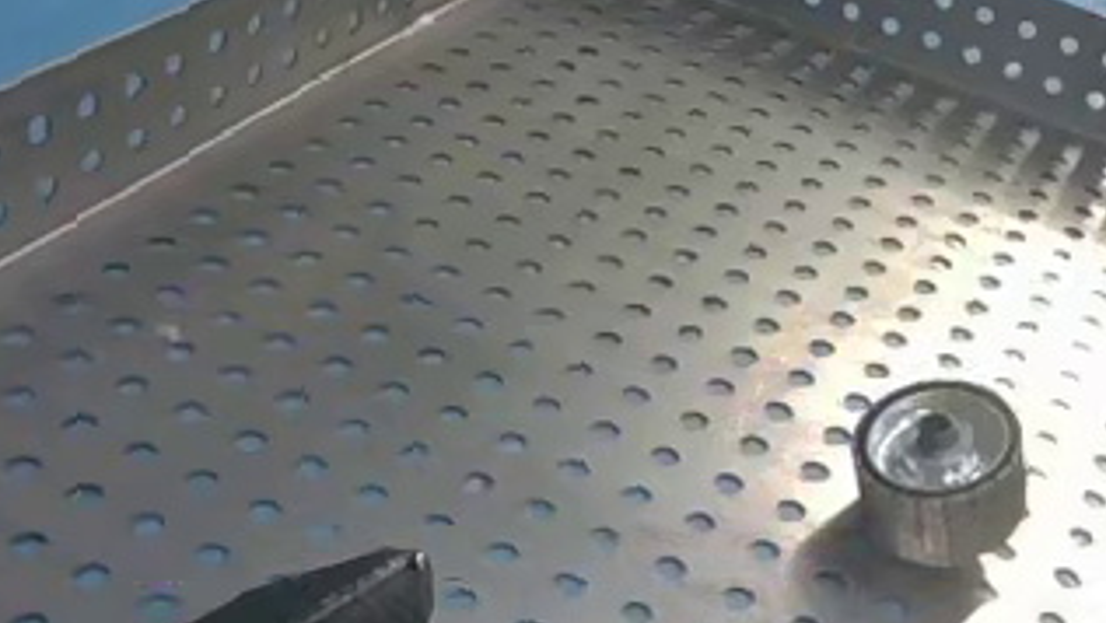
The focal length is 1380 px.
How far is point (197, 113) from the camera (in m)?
0.344
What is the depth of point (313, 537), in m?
0.262
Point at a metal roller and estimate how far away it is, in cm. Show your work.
Pixel: (939, 442)
Opposite edges: (939, 383), (939, 565)
Apparent span = 565 - 383 = 182 px
True span ~ 3.9 cm
Depth = focal length * true span / apparent span = 1380 * 3.9 / 182 = 29.6 cm
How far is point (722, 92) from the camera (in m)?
0.428
